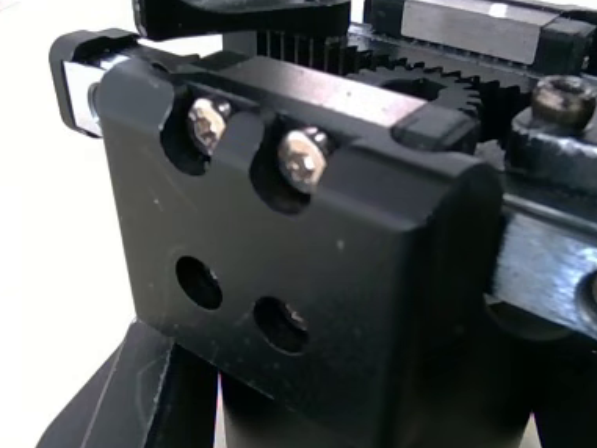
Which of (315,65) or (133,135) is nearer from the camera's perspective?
(133,135)

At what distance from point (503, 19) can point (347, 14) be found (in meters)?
0.019

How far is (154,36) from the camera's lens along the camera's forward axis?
69 millimetres

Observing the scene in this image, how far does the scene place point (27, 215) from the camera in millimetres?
159

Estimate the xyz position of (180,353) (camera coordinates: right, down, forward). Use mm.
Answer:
(-13, 15, 70)

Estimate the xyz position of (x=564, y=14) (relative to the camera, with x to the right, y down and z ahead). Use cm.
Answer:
(3.1, -2.4, 7.1)

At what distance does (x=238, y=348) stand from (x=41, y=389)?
6.8 cm

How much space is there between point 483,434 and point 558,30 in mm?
46

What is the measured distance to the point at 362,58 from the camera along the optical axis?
0.075 meters

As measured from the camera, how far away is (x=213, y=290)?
61mm

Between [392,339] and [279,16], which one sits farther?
[279,16]

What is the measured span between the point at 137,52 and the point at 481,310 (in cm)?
4.4

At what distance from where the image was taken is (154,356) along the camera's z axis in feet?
0.226

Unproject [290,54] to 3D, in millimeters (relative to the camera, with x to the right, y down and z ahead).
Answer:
(-1, -21, 79)

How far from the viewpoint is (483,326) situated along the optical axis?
57 millimetres

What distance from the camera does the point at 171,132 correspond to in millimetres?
56

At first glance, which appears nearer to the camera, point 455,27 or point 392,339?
point 392,339

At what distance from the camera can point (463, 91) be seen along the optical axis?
67 mm

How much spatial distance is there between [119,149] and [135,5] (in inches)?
0.72

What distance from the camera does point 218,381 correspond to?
80mm
